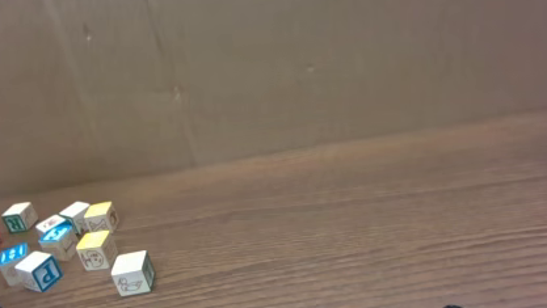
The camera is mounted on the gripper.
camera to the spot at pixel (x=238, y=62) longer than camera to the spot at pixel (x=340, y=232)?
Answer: Yes
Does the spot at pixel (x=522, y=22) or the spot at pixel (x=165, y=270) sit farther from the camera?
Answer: The spot at pixel (x=522, y=22)
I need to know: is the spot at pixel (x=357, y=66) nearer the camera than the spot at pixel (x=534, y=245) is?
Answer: No
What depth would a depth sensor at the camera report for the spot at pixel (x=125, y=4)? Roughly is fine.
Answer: About 56 cm
